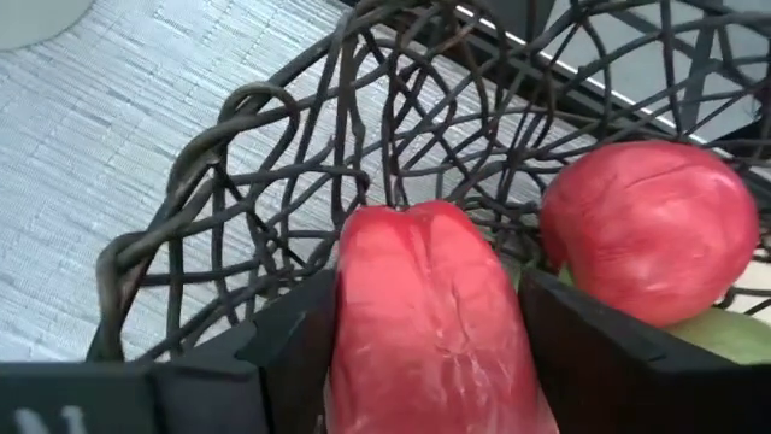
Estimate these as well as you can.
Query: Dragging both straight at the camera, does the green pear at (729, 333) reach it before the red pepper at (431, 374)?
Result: no
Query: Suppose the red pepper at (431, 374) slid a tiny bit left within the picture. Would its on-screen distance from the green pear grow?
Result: yes
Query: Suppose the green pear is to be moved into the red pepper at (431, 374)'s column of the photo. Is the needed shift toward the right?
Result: no
